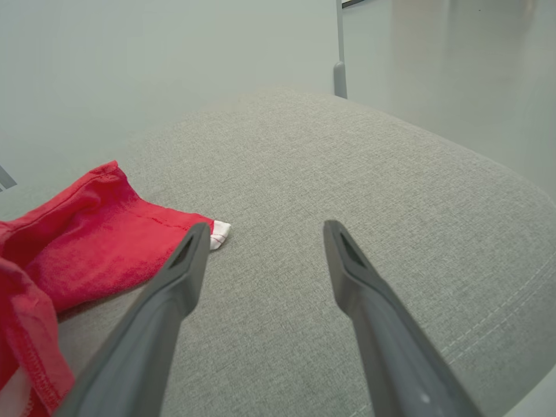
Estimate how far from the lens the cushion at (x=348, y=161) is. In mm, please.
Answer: 280mm.
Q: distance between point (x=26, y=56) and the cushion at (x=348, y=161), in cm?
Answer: 69.4cm.
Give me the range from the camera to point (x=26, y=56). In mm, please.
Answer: 530mm.
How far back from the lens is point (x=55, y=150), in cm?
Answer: 64.2cm.
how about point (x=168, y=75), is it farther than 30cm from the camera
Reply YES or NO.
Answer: YES.
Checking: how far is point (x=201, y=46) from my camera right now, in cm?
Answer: 69.4cm.
